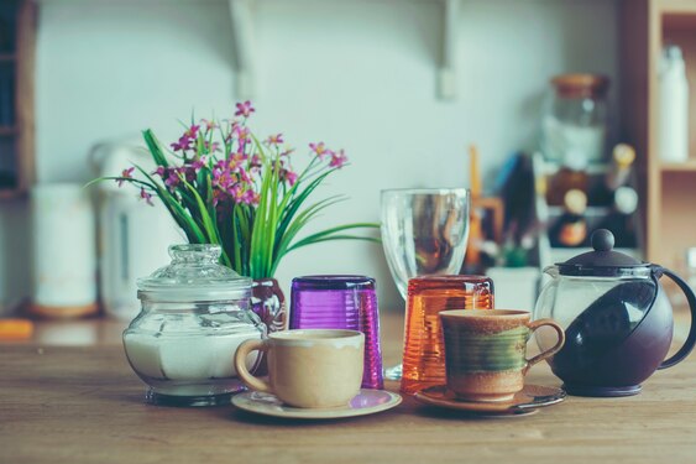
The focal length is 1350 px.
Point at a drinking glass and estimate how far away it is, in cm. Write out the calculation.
Position in the image: (424, 235)
Endpoints: (385, 376), (437, 191)
Size in pixels = sqrt((437 - 385)**2 + (376 - 191)**2) = 192 px
Actual size ~ 18.5 cm
Distance = focal length * actual size / size in pixels = 1350 * 18.5 / 192 = 130.1 cm
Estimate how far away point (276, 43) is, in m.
2.60
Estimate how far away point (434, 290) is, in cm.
120.4
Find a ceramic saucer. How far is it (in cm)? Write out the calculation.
Position in the image: (318, 413)
Endpoints: (234, 405), (399, 402)
Size in pixels = sqrt((399 - 234)**2 + (405 - 402)**2) = 165 px
Actual size ~ 14.0 cm
Distance = focal length * actual size / size in pixels = 1350 * 14.0 / 165 = 114.5 cm
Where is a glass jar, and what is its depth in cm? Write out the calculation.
Position in the image: (190, 328)
Endpoints: (178, 403), (205, 245)
Size in pixels = sqrt((205 - 178)**2 + (403 - 245)**2) = 160 px
Actual size ~ 14.0 cm
Distance = focal length * actual size / size in pixels = 1350 * 14.0 / 160 = 118.1 cm
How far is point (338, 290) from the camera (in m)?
1.22
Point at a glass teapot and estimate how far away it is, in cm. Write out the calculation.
Position in the image: (612, 321)
Endpoints: (591, 235), (633, 394)
Size in pixels = sqrt((633 - 591)**2 + (394 - 235)**2) = 164 px
Actual size ~ 14.5 cm
Distance = focal length * actual size / size in pixels = 1350 * 14.5 / 164 = 119.4 cm
